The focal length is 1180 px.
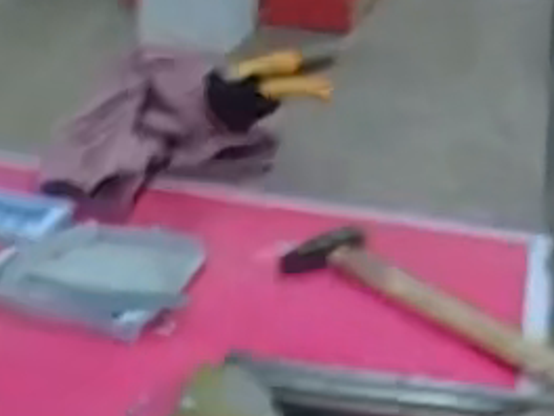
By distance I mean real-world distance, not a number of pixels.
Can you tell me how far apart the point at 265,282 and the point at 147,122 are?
0.23 meters

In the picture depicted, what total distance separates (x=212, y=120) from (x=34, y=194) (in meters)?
0.17

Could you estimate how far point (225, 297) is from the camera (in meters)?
0.82

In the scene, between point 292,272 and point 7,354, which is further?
point 292,272

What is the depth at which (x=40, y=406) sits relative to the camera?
26.60 inches

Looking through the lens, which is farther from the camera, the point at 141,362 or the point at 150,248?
the point at 150,248

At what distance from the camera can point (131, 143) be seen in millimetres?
972

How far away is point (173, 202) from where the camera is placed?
3.143 ft

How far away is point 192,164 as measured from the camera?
1.00 metres

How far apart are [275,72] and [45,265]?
466mm

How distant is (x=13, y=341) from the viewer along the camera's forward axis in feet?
2.44

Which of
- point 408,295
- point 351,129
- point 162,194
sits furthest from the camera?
point 351,129

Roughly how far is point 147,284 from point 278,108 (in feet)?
0.83

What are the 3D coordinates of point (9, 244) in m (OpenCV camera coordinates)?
(-0.193, 0.027, 0.837)

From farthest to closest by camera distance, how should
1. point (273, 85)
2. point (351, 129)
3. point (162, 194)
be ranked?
1. point (273, 85)
2. point (351, 129)
3. point (162, 194)

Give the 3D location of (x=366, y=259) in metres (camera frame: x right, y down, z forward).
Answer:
(0.061, 0.036, 0.826)

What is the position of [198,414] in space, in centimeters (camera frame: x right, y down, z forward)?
(-3.8, 9.9, 56.3)

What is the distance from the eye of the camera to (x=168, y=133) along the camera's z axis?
995mm

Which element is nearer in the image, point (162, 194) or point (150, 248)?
point (150, 248)

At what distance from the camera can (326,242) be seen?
33.35 inches

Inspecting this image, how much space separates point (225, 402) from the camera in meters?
0.58

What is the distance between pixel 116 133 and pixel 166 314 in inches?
9.70
